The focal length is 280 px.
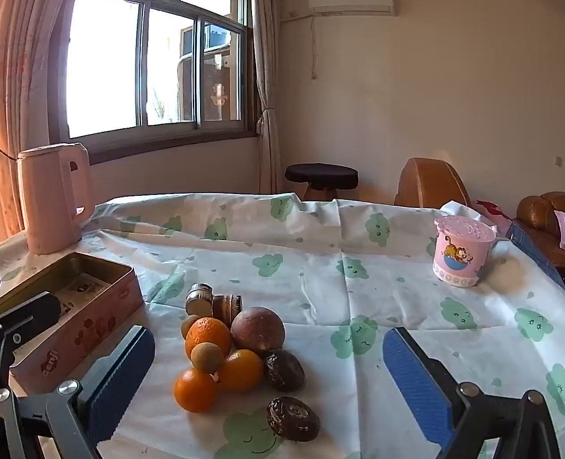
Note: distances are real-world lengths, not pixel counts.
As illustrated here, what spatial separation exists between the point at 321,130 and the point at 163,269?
238.0 cm

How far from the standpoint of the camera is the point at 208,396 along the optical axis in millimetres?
173

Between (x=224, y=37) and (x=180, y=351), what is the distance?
2.45m

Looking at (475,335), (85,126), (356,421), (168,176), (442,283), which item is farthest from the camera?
(168,176)

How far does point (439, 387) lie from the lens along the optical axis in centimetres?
6.1

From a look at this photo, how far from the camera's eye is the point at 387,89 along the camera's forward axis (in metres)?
2.10

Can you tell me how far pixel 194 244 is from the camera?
0.45 metres

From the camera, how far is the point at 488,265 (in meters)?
0.35

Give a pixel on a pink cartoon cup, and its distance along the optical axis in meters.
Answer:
(462, 250), 0.330 meters

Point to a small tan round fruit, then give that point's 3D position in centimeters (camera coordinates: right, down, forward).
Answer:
(208,357), at (-5.5, 9.5, 18.4)

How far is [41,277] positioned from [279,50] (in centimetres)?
278.8

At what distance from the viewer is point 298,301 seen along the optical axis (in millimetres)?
323

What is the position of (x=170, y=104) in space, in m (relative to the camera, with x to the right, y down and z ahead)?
(-0.740, -0.860, 1.609)

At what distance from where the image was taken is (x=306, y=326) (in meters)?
0.28

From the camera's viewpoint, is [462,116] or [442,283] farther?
[462,116]

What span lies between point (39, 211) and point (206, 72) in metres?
1.86

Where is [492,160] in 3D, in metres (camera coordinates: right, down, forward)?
(1.871, -0.647, 1.868)

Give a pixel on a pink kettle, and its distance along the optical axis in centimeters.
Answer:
(54, 198), 40.5 centimeters

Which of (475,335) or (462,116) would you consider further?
(462,116)

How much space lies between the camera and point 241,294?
1.090 feet

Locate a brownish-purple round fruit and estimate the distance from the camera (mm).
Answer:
(257, 329), 221 mm
